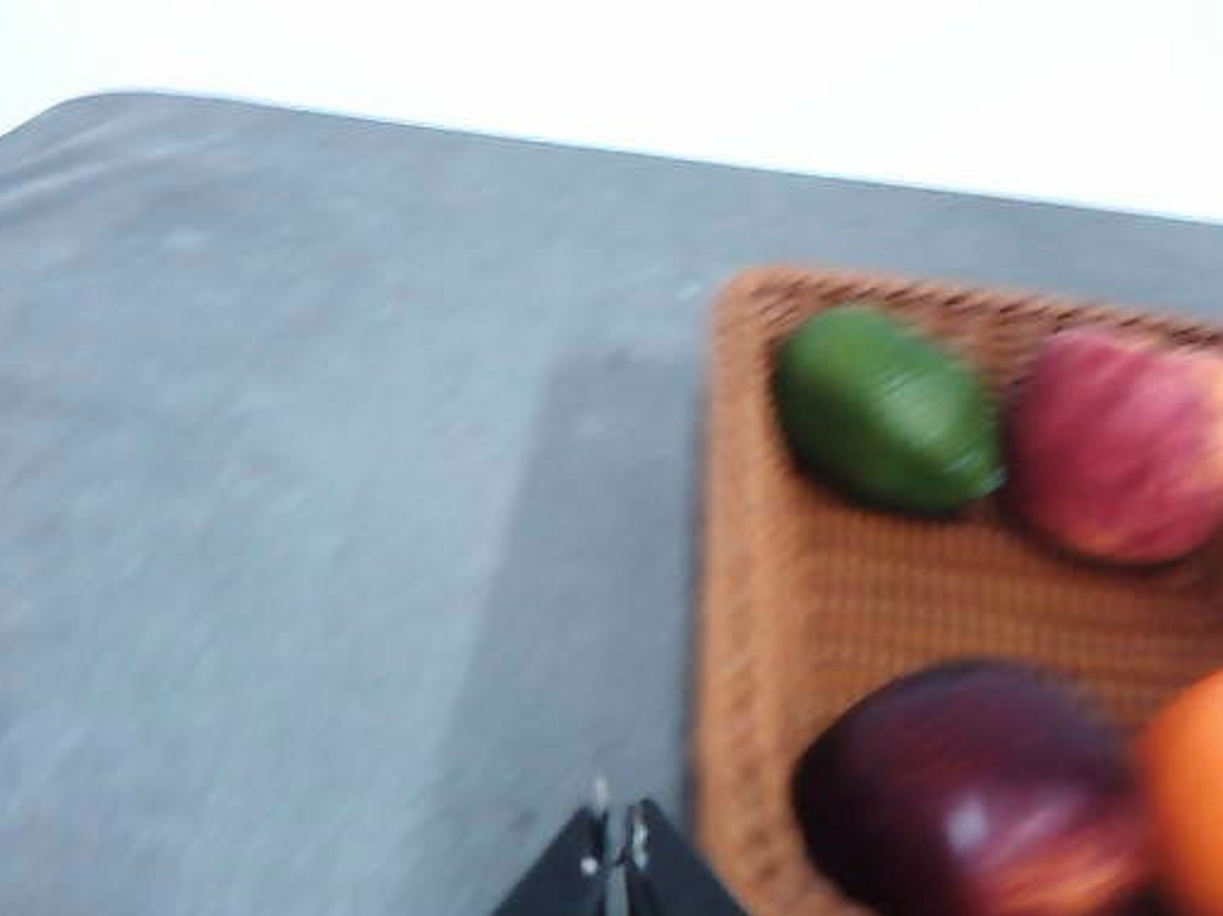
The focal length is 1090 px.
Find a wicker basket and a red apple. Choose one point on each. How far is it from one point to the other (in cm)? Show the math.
Wicker basket: pixel (833, 598), depth ≈ 33.0 cm
Red apple: pixel (1137, 437), depth ≈ 31.7 cm
Difference in the image plane ≈ 9.7 cm
Depth difference = 33.0 - 31.7 = 1.3 cm
Distance = √(difference in the image plane² + depth difference²) = √(9.7² + 1.3²) = 9.8 cm
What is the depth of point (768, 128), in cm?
66.9
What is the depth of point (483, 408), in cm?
41.9
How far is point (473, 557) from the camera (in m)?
0.35
